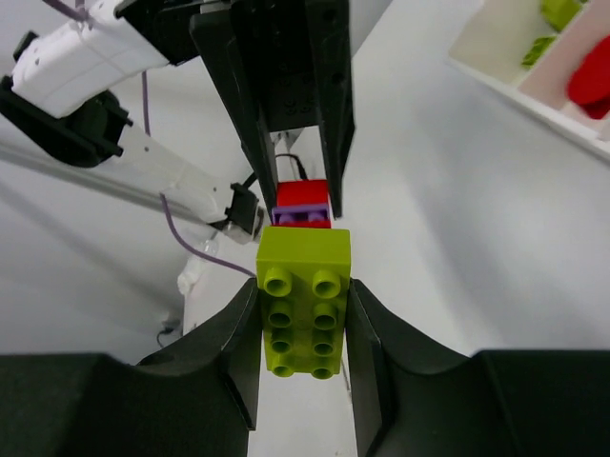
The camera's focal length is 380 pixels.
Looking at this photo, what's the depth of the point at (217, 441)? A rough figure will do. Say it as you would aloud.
Seven centimetres.
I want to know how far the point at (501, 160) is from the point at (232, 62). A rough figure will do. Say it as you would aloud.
Thirty-one centimetres.
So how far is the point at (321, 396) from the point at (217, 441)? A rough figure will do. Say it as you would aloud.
Forty-eight centimetres.
